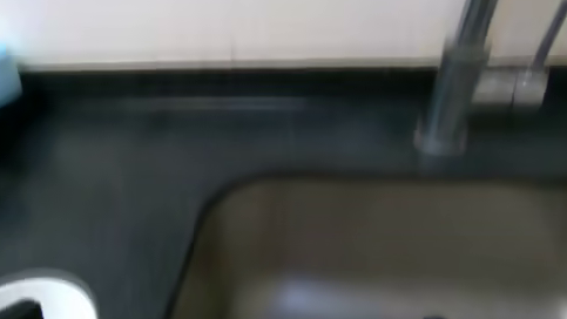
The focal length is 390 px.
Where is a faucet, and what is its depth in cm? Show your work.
Position in the image: (472, 85)
Edges: (444, 51), (546, 87)
Size in pixels = sqrt((546 - 444)^2 + (87 - 51)^2) = 108 px
Physical size: about 9.9 cm
Distance from the camera = focal length * physical size / size in pixels = 390 * 9.9 / 108 = 35.8 cm
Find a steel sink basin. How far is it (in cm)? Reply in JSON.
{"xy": [333, 259], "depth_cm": 39.3}
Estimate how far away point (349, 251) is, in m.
0.390
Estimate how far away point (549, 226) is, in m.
0.354
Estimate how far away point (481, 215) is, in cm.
36.1
